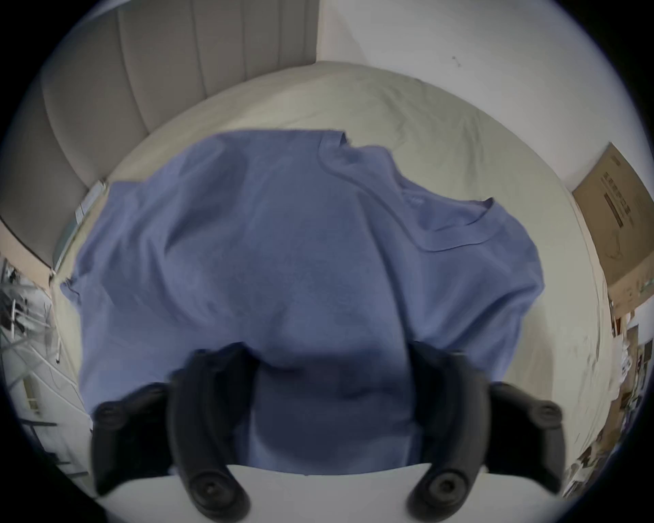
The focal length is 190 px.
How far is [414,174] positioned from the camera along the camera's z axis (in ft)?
0.511

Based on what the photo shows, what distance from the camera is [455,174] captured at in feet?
0.541

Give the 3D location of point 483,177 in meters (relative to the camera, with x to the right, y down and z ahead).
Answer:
(0.193, -0.105, 0.173)

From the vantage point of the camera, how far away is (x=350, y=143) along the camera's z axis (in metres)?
0.170

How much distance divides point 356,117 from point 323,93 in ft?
0.386

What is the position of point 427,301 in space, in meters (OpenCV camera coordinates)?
(0.078, 0.031, 0.137)

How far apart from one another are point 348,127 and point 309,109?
77 mm

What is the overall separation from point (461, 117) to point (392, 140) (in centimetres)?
31.0

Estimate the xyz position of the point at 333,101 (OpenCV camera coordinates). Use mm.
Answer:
(10, -246, 228)

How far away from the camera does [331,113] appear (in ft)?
0.667

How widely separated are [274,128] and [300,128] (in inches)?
1.18

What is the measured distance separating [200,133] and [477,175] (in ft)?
1.176

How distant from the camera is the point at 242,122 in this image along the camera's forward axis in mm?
191

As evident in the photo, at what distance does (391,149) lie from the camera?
0.171 metres

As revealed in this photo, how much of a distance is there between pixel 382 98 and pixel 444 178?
23.3 cm

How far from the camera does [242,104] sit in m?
0.228

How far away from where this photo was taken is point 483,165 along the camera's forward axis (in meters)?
0.189

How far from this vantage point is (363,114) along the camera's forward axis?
0.682 ft
